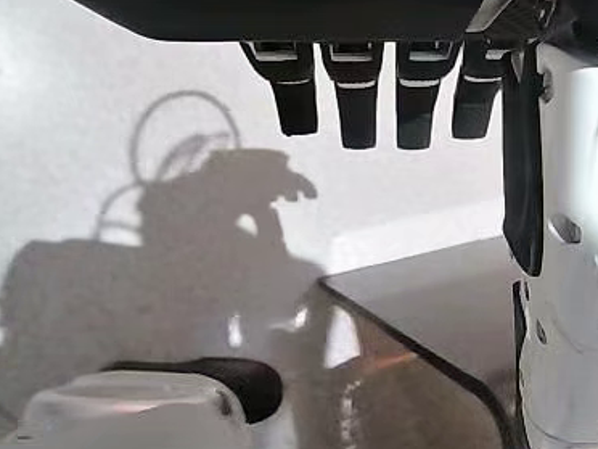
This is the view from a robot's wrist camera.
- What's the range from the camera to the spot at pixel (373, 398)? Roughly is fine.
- 661mm
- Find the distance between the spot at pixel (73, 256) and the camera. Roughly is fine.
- 634mm
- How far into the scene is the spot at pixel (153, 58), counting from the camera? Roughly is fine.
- 652mm
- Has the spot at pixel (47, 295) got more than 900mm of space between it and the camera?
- No
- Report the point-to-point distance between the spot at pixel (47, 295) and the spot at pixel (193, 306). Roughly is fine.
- 149mm
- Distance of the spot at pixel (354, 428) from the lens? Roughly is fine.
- 656mm
